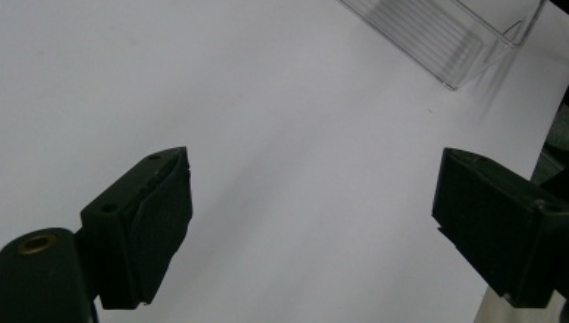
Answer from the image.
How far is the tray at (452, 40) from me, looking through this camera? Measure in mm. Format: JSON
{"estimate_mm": 351}
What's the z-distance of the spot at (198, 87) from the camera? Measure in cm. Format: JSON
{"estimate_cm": 26.3}
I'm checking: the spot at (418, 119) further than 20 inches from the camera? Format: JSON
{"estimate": false}
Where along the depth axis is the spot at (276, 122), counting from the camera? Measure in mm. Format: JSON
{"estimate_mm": 267}
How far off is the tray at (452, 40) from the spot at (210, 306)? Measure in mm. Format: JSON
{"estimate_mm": 360}
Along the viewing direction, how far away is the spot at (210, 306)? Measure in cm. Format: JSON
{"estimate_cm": 21.0}
